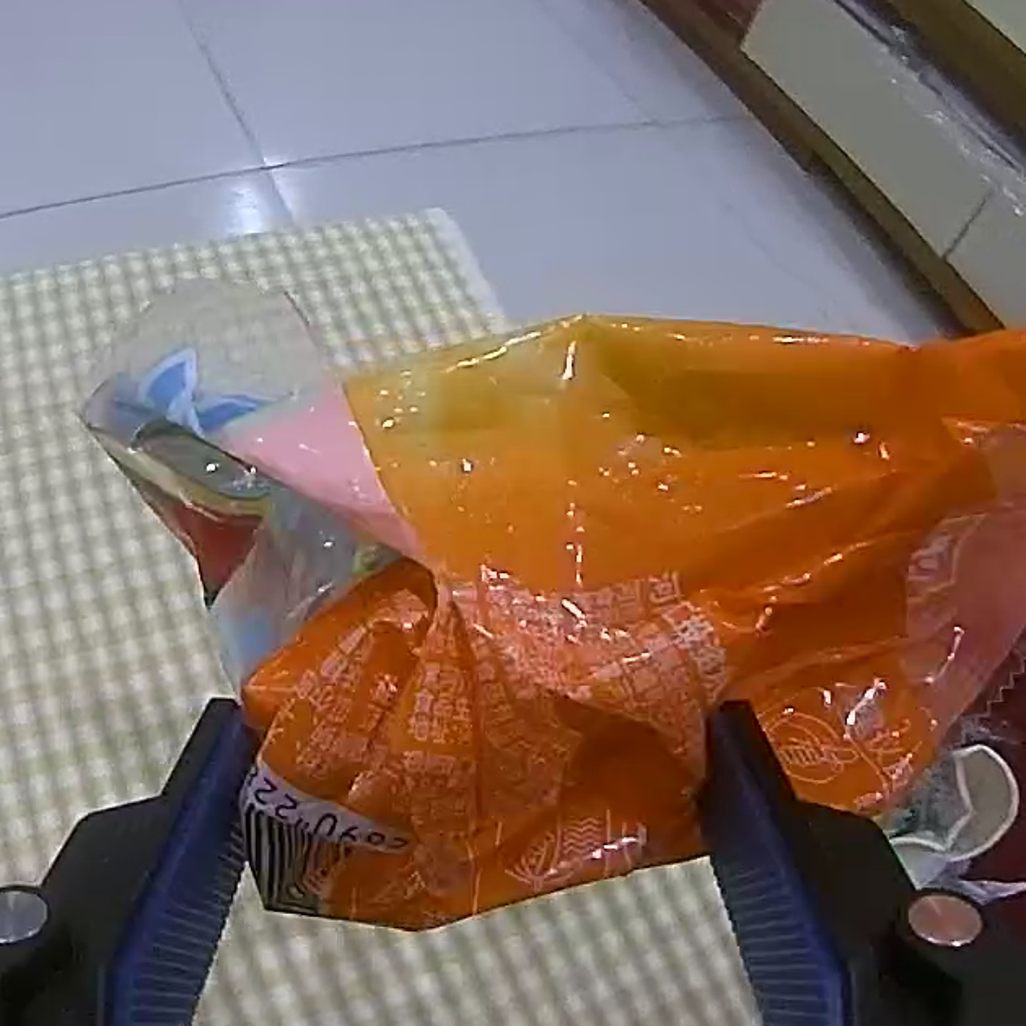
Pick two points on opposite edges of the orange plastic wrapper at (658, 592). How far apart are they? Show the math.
Physical span ≈ 6.4 cm
Edges: (619, 319), (697, 853)
Span in pixels = √((697 - 619)² + (853 - 319)²) = 540 px
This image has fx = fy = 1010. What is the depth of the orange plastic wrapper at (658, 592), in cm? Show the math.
Depth = focal length × physical span / span in pixels = 1010 × 6.4 / 540 = 12.0 cm
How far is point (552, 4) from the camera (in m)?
1.56
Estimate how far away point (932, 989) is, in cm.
6.6
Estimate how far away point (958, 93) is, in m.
1.16
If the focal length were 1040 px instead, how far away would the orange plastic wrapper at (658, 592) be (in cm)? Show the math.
Depth = focal length × physical span / span in pixels = 1040 × 6.4 / 540 = 12.3 cm
